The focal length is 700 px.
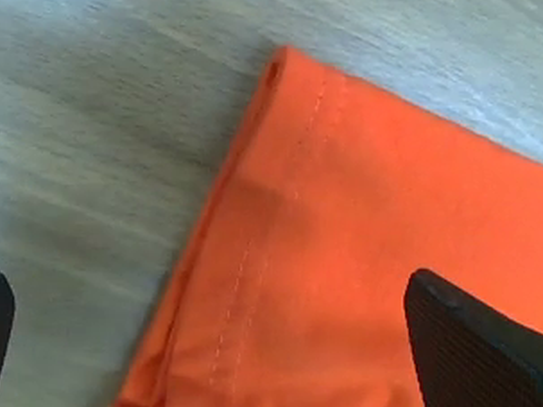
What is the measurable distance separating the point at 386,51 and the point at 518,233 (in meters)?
0.07

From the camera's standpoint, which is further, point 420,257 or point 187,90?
point 420,257

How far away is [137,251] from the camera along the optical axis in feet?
0.61

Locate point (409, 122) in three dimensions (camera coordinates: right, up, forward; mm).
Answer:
(36, 21, 189)

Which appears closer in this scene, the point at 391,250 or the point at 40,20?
the point at 40,20

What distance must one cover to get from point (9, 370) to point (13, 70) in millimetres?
80

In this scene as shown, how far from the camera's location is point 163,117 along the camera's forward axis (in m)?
0.18

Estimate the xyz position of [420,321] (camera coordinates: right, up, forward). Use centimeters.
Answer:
(3.0, -2.4, 14.4)

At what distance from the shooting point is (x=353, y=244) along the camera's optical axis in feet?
0.64

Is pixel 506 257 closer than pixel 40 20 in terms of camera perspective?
No

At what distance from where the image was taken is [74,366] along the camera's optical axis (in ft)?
0.62

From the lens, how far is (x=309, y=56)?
18.0 cm

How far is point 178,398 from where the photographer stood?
19.1 cm

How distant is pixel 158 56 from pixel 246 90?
2.4cm

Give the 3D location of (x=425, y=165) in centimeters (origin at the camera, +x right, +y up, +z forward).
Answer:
(4.2, 1.0, 19.3)

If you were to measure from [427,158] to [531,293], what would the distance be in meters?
0.05

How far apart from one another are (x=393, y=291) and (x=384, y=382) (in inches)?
1.10

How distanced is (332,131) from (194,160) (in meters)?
0.04

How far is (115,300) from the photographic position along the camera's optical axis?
18.7cm

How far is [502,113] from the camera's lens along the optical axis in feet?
0.64

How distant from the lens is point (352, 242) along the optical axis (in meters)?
0.19
